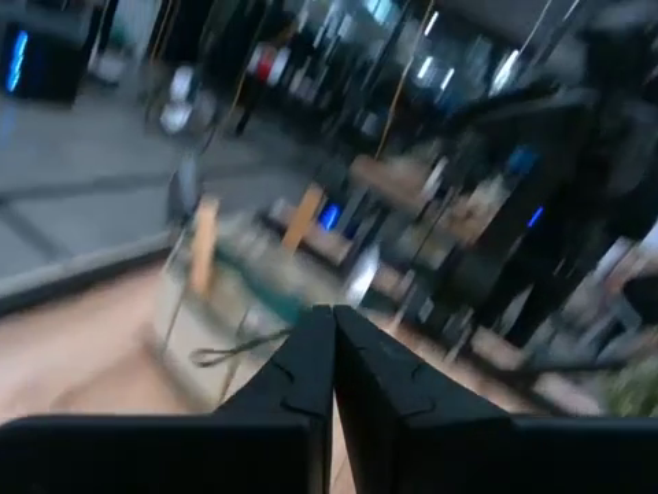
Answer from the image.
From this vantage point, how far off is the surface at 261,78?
431 cm.
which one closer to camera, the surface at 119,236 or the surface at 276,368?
The surface at 276,368.
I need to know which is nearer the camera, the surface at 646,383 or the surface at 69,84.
The surface at 646,383.
